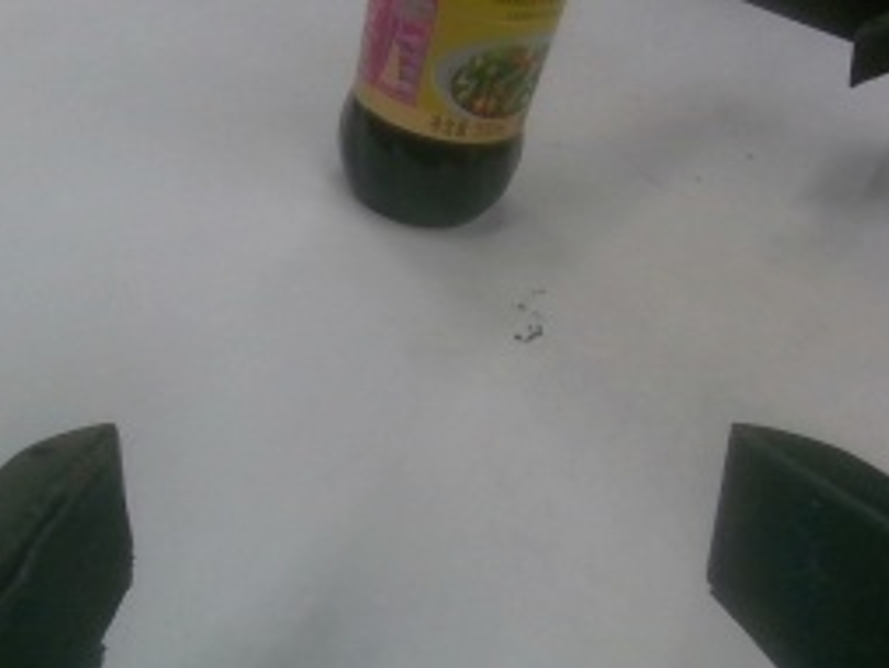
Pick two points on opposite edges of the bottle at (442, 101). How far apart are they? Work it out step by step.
True size ≈ 5.6 cm
Opposite edges: (357, 81), (523, 121)
Size in pixels = √((523 - 357)² + (121 - 81)²) = 171 px
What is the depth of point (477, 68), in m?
0.23
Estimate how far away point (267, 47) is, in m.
0.36
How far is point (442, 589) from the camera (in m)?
0.18
